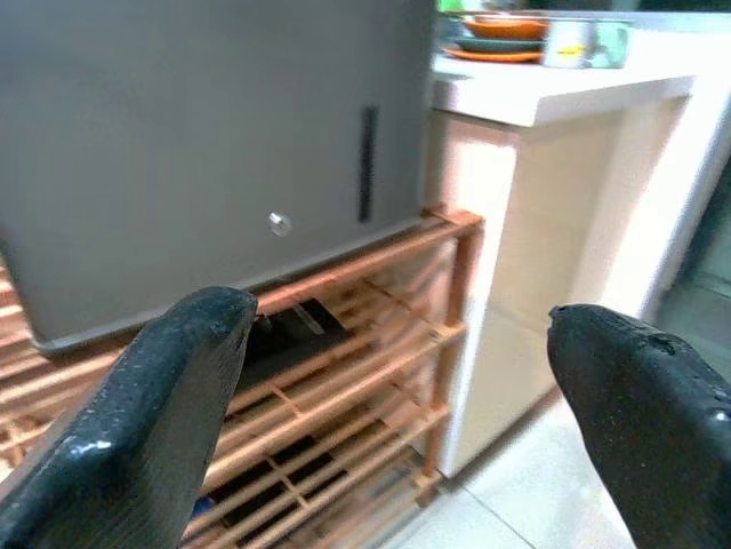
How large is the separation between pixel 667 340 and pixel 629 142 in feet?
2.821

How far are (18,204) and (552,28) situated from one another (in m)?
0.851

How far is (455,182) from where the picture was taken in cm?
61.6

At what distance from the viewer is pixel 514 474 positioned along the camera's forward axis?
951mm

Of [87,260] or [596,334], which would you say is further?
[87,260]

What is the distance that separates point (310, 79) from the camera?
1.237 ft

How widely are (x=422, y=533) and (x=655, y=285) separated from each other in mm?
697

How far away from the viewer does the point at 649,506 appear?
0.072 metres

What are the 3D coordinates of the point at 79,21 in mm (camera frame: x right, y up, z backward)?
(-169, 145, -272)

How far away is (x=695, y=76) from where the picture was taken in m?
0.790

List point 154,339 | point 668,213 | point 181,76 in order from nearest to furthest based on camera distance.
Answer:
point 154,339 < point 181,76 < point 668,213

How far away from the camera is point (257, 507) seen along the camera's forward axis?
0.635m

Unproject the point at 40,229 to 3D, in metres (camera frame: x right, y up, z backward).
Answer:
(-0.215, 0.025, -0.304)

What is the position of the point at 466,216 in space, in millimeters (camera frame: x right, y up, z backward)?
(135, 68, -613)

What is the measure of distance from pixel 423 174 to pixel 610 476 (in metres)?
0.465

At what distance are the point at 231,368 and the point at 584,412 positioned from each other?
6.9 centimetres

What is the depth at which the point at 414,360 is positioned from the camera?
0.660 meters

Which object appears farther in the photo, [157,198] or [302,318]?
[302,318]

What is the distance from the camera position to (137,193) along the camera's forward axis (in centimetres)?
33.0

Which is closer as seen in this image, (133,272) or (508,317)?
(133,272)

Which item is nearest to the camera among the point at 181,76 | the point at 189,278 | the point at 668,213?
the point at 181,76

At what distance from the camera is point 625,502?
0.078 meters

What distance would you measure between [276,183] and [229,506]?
42.1 cm
